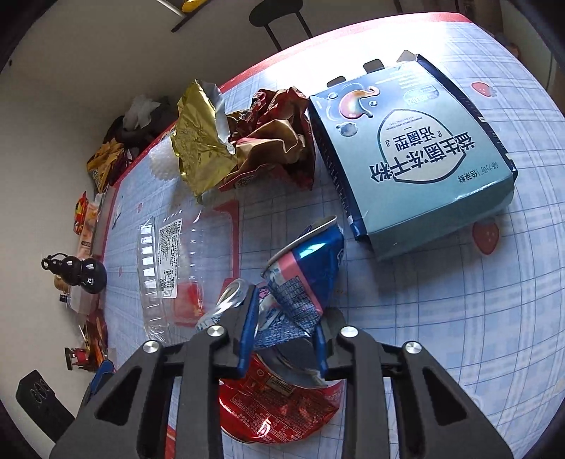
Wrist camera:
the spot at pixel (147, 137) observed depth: 93.2 cm
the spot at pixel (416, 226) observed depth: 10.6 cm
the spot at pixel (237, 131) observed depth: 19.2 cm
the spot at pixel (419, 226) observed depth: 10.6 cm
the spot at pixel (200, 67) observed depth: 83.7 cm
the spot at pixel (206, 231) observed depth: 24.9 cm
